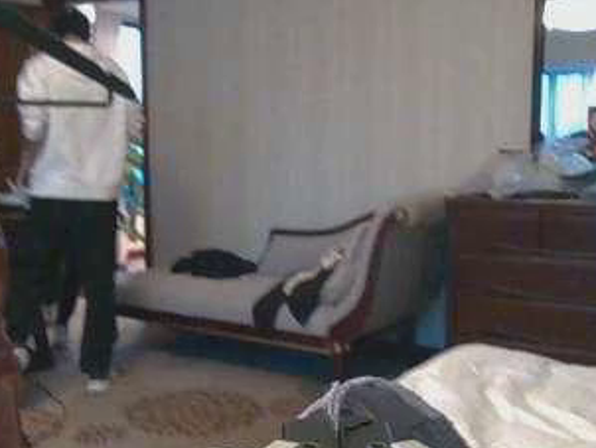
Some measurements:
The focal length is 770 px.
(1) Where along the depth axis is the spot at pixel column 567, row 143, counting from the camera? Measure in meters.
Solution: 3.409
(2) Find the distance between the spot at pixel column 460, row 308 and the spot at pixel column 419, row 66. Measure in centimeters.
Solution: 125.7
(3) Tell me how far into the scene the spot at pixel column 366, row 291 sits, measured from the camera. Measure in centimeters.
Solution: 323.1
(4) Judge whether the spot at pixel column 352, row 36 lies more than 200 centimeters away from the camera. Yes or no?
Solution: yes
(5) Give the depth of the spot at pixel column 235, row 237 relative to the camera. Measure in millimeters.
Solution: 4511
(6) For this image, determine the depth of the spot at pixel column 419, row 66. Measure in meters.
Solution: 3.830
